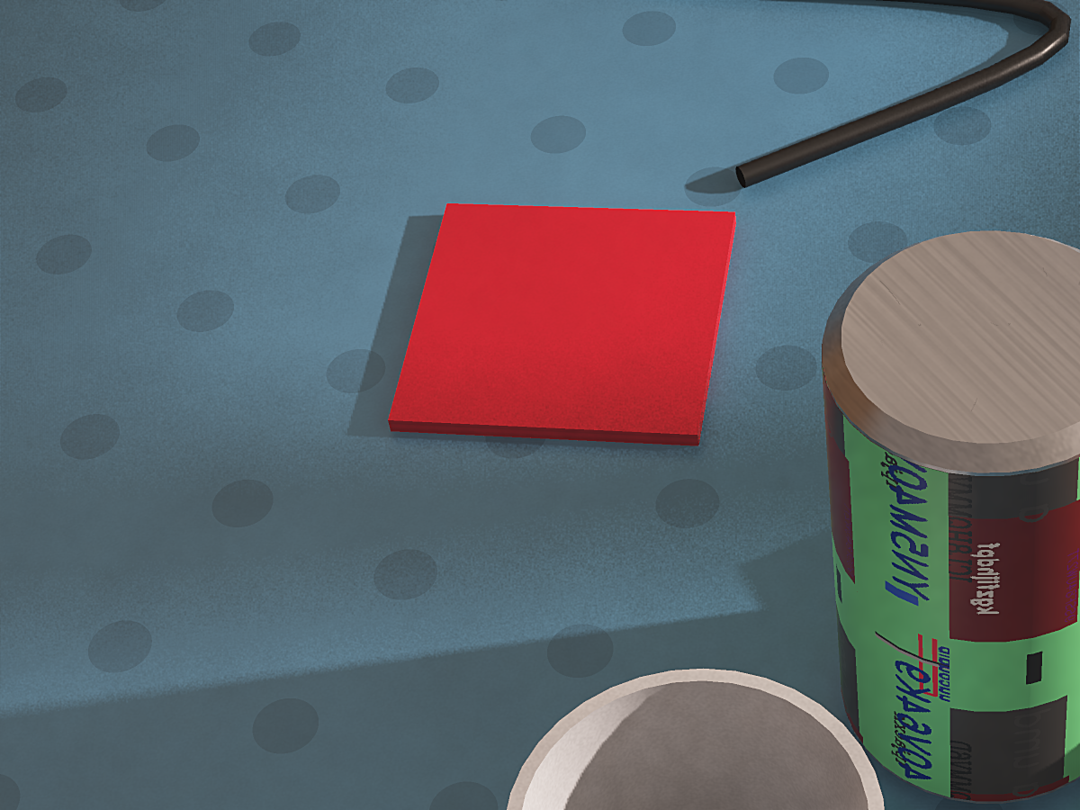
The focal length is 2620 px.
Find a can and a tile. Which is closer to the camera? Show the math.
Can: pixel (959, 512), depth ≈ 51.1 cm
Tile: pixel (567, 324), depth ≈ 69.9 cm
Comparison: 51.1 < 69.9
Closer: can
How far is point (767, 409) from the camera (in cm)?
67.6
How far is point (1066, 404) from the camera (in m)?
0.51
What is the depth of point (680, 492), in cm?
66.1
